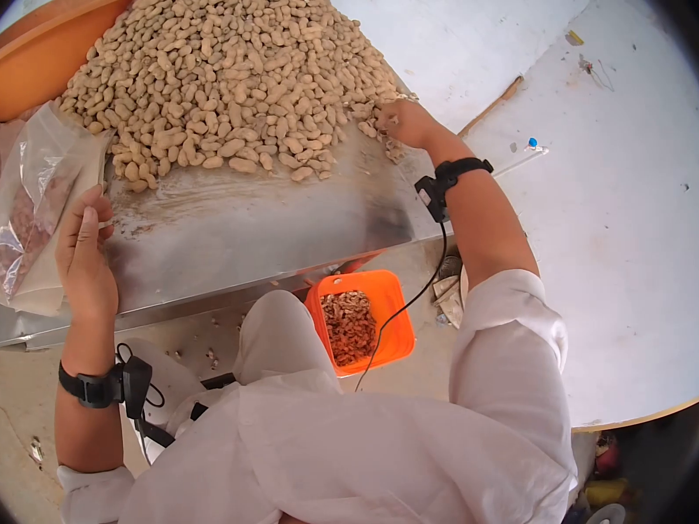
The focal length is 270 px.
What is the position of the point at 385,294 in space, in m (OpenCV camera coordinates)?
(0.126, 0.111, 0.922)

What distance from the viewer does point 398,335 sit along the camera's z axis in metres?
0.908

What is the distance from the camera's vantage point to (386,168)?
42.0 cm

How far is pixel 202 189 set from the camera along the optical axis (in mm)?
283

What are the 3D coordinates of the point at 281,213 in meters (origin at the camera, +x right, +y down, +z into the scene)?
(-0.082, -0.059, 0.314)

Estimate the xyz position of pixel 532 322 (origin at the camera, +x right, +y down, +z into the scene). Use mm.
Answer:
(158, 51, 185)

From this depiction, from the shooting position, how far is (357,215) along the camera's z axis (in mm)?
374

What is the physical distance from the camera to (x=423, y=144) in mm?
349

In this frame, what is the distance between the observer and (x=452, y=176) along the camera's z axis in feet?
1.020

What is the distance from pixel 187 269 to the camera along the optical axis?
0.244 metres

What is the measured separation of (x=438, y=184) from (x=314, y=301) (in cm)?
54.9

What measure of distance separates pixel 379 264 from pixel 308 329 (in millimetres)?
1026

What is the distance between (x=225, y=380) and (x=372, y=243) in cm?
43.1

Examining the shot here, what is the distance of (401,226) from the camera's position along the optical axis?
429 mm

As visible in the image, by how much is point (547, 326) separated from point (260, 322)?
505mm

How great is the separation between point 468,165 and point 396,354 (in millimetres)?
752

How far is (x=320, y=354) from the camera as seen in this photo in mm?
537
